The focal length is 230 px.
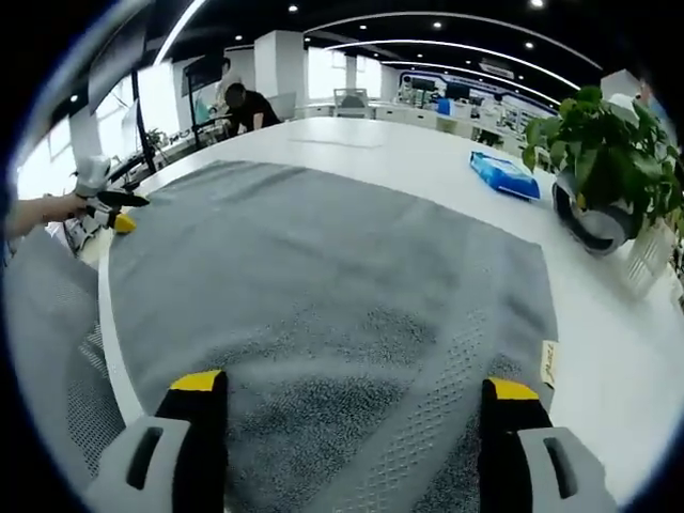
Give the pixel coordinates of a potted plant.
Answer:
[599, 171]

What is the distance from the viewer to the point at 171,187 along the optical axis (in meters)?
0.366

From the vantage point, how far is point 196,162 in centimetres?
50.8

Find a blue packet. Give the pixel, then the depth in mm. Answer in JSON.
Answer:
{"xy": [504, 176], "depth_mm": 306}

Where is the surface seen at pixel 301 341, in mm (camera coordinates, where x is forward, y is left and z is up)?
(130, 29, -44)

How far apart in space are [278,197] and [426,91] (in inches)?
218.59

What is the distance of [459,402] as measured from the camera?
0.324 ft

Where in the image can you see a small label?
[549, 363]

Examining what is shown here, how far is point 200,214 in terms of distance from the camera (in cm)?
25.1

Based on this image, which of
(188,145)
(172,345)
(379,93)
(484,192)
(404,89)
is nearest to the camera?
(172,345)

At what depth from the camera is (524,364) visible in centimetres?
10.9

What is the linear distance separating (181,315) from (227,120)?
2.119 meters

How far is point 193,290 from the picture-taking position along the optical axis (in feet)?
0.513

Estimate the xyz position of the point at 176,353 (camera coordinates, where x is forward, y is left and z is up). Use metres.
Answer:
(0.114, 0.119, -0.058)

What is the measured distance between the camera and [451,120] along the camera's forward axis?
210.4 cm

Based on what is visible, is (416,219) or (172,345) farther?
(416,219)

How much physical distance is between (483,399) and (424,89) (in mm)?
5705

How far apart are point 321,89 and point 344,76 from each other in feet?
2.753

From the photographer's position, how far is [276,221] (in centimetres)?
22.8

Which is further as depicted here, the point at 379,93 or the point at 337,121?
the point at 379,93
